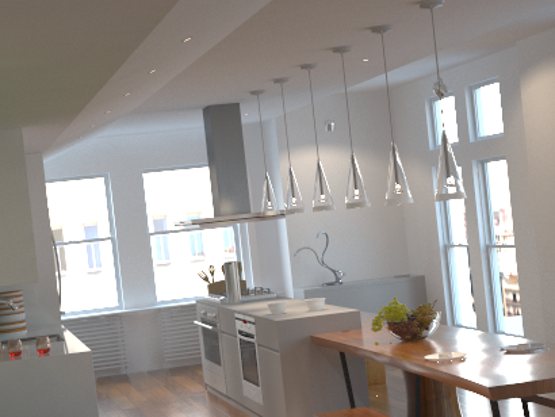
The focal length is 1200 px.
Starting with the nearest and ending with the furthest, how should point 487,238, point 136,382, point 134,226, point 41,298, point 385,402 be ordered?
point 385,402 → point 41,298 → point 487,238 → point 136,382 → point 134,226

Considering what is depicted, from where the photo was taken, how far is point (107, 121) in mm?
9774

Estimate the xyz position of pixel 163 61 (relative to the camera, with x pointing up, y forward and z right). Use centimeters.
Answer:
(74, 606, -58)

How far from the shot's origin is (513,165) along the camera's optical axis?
34.0ft

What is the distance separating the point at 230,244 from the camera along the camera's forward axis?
13148mm

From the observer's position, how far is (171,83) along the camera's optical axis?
8.31 m

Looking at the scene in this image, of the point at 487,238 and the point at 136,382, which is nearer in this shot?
the point at 487,238

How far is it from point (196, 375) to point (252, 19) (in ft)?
21.6

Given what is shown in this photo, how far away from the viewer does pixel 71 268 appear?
1269cm

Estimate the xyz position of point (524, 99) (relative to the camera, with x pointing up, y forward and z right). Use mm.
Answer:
(865, 9784, 1963)

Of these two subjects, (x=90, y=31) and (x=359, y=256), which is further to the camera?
(x=359, y=256)

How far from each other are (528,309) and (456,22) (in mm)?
4072

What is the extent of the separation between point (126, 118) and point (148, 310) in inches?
112

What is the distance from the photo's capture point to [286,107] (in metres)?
11.5

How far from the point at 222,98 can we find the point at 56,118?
2800 millimetres

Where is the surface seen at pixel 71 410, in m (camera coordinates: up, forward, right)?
(-1.29, 7.53, -1.31)

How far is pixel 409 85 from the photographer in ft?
40.9

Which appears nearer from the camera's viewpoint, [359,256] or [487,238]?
[487,238]

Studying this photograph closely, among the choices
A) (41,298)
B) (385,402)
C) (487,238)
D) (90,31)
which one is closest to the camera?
(90,31)

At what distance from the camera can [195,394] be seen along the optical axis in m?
10.7

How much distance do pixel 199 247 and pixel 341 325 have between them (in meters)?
5.00

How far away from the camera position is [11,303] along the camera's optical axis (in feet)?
28.4

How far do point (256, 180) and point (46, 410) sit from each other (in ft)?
19.4
